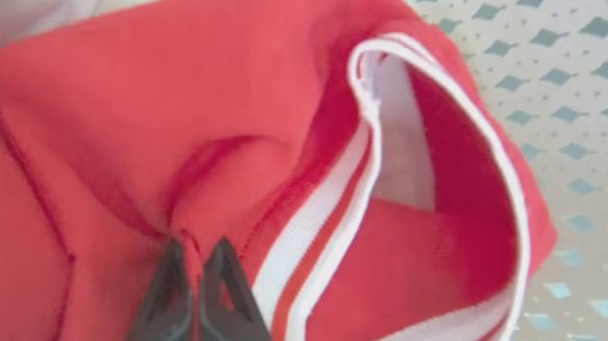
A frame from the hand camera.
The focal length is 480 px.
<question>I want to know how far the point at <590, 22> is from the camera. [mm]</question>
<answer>146 millimetres</answer>
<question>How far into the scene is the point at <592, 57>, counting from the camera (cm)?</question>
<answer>14.9 centimetres</answer>
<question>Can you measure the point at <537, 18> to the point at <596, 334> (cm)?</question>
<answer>9.0 centimetres</answer>
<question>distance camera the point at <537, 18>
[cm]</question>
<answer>15.5 centimetres</answer>
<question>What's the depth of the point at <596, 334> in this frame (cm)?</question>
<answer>14.5 centimetres</answer>
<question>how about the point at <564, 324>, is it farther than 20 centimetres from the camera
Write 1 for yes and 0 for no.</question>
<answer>0</answer>
